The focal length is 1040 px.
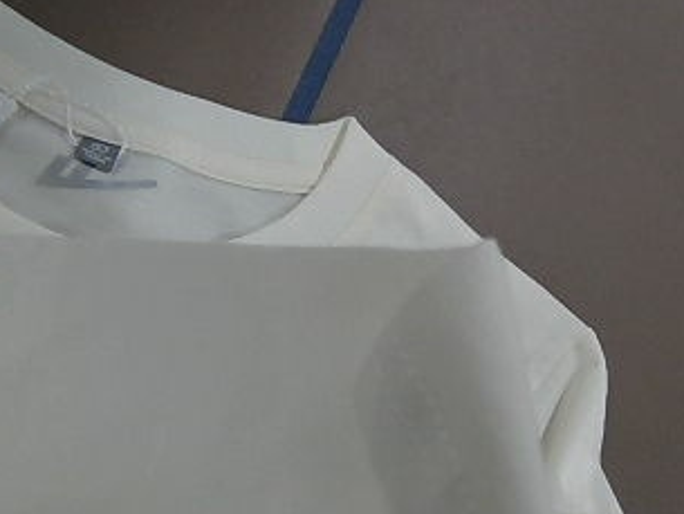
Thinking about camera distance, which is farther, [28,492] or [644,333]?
[644,333]

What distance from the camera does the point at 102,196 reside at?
0.381m

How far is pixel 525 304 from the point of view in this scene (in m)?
0.436

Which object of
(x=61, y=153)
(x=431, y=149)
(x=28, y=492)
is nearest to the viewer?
(x=28, y=492)

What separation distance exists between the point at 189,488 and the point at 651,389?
0.761ft

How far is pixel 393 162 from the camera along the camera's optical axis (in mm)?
426

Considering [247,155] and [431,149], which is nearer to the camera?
[247,155]

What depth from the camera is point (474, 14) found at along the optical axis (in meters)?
0.455

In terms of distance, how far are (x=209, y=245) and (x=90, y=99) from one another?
0.239 ft

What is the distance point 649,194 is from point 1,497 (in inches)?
11.97

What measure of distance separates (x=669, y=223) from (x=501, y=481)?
301 millimetres

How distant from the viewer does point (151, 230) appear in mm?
385

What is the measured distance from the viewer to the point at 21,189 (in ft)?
1.219

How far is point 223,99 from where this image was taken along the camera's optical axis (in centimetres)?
40.4

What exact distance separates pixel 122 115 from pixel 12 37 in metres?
0.045

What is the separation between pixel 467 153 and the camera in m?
0.441

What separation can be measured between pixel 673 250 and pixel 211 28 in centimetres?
23.2

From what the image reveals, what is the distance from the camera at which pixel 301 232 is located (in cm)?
40.7

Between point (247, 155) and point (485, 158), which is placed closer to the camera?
point (247, 155)

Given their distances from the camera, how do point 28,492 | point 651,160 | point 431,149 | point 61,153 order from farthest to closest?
point 651,160
point 431,149
point 61,153
point 28,492

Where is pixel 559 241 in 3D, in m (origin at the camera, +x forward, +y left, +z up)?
(0.451, -0.095, 0.007)

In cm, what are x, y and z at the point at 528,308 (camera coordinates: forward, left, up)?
(43.6, -7.8, -2.2)

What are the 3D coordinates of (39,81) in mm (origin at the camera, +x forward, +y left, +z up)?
(380, 105, 62)
